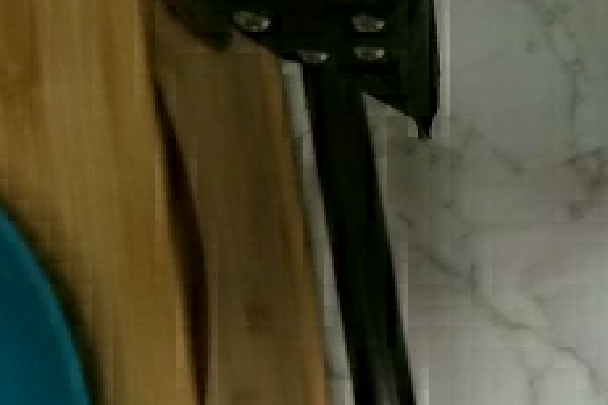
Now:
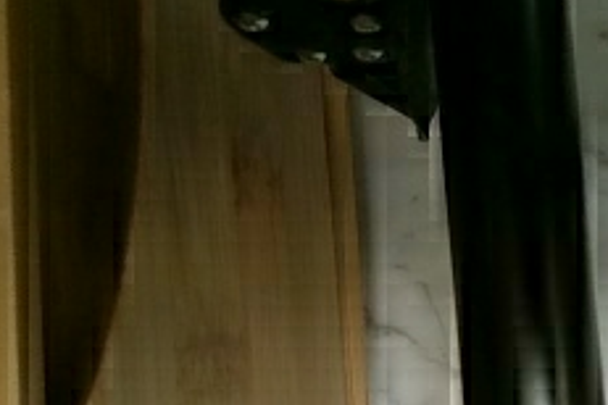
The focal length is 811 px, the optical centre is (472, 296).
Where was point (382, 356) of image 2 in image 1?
[340, 395]
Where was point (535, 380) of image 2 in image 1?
[387, 396]
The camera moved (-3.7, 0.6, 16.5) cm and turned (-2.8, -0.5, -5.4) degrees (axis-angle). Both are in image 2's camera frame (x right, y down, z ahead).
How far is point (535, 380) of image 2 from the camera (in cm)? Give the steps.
Match in image 1: (387, 396)
Lens distortion: small
With the camera's turn undone = (387, 396) rotated by (2.8, 0.5, 5.4) degrees = (387, 348)
Shift in x = 387 - 535 = -148 px
Pixels from centre = 387 - 472 = -85 px
Depth = (focal length × move right - pixels from centre × move ahead) / shift = (811 × (-3.7) - (-85) × 16.5) / (-148) = (-3000.7 - (-1402.5)) / (-148) = -1598.2 / (-148) = 10.8 cm
